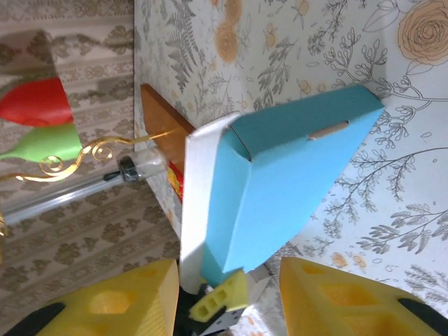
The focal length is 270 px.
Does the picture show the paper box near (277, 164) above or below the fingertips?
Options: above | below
above
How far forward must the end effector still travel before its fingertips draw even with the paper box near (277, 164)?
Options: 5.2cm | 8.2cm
8.2cm
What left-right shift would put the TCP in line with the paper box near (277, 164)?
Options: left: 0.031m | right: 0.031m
right: 0.031m
